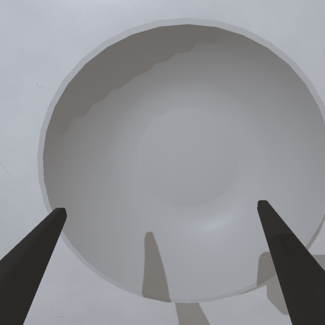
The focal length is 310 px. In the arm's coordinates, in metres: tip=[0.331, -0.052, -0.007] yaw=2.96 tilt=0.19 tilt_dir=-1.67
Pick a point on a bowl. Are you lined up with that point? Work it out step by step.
Bowl: at (184, 158)
Going straight down, the gripper lands at: (172, 156)
Gap right in the picture: about 0.009 m
Gap up in the picture: about -0.001 m
Picture right, in the arm's axes = (cos(yaw), sin(yaw)) = (cos(2.96), sin(2.96)) = (-0.984, 0.181)
Picture up, in the arm's axes = (-sin(yaw), cos(yaw)) = (-0.181, -0.984)
Move = gap right * picture right + gap up * picture up = 0.009 * (-0.984, 0.181) + (-0.001) * (-0.181, -0.984) = (-0.009, 0.003) m
New position = tip + move = (0.331, -0.052) + (-0.009, 0.003) = (0.322, -0.049) m
Distance to move = sqrt((-0.009)^2 + 0.003^2) = 0.009 m
Lined up (within 0.02 m)? 0.009 < 0.02, so yes
